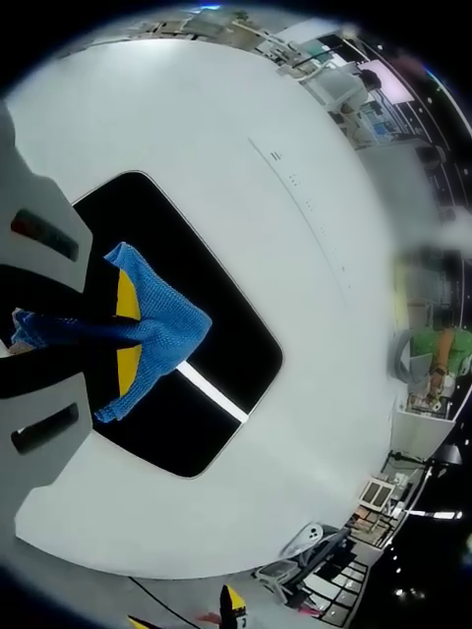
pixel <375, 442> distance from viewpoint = 57.0 cm
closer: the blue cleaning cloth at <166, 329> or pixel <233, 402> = The blue cleaning cloth at <166, 329>
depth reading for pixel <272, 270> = 20.7 cm
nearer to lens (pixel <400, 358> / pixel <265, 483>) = Pixel <265, 483>
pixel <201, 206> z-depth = 15.9 cm
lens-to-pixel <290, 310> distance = 22.3 cm
